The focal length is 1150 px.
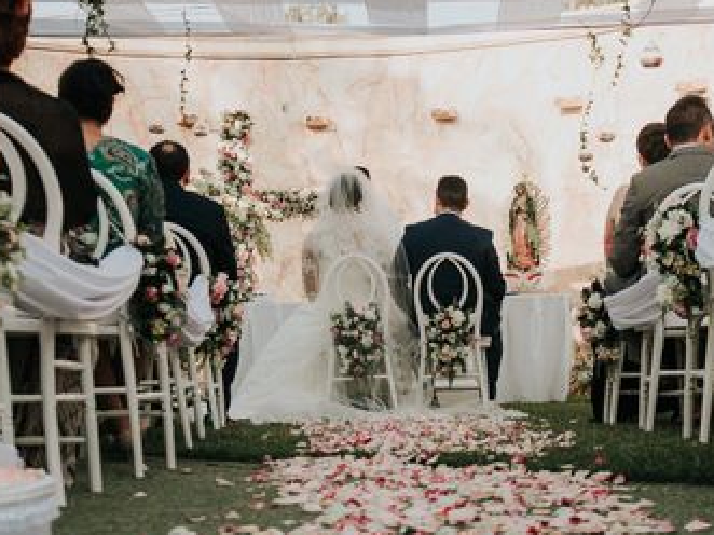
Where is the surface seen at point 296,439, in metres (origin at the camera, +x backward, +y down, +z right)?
(-4.64, 0.70, -0.24)

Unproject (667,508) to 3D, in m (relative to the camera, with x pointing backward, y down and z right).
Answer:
(-2.60, 0.55, 0.71)

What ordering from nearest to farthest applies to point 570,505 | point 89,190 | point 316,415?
point 570,505 → point 89,190 → point 316,415

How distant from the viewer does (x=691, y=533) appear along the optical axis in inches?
87.6

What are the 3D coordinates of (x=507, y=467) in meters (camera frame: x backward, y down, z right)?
(-3.48, 0.61, 0.46)

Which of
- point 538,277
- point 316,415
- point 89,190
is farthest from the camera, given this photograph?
point 538,277

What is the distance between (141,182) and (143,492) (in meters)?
1.31

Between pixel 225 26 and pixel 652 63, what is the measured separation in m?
4.20

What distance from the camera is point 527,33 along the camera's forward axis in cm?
1221

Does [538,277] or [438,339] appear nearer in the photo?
[438,339]

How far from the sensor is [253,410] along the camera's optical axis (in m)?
6.40

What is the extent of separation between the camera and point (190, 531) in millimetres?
2271

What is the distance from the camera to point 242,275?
20.7 feet

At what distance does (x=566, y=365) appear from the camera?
27.4 ft

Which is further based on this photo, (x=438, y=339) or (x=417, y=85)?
(x=417, y=85)

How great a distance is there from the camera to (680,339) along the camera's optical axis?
521cm

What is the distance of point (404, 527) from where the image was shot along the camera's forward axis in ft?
7.51

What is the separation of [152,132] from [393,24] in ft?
8.47

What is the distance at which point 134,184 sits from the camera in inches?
155

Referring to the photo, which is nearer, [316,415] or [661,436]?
[661,436]

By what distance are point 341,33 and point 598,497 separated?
970 cm

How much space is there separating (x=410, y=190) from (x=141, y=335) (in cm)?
898

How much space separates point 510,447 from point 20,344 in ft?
5.69
